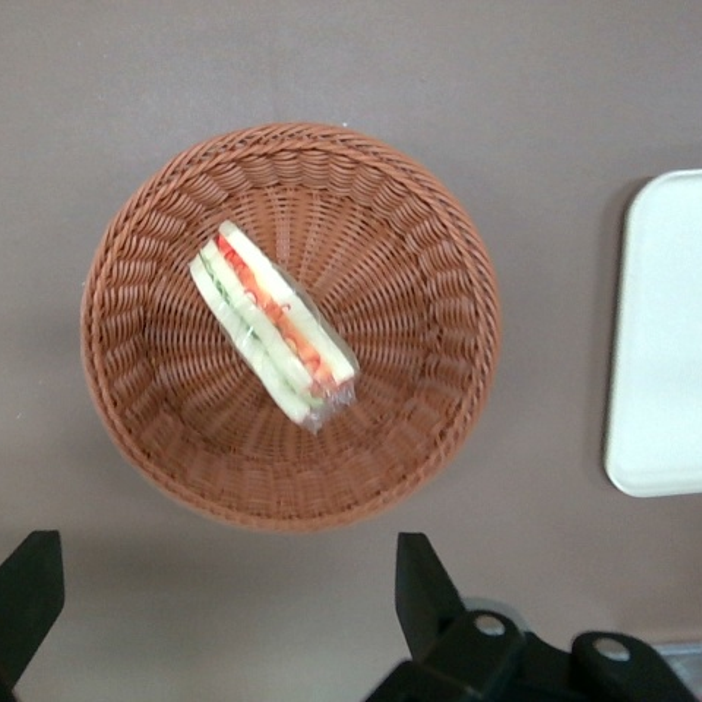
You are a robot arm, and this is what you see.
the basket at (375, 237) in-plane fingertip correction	Right by 8.6 centimetres; up by 9.7 centimetres
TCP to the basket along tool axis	27.3 centimetres
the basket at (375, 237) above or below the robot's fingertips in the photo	Above
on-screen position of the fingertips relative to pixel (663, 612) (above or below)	Above
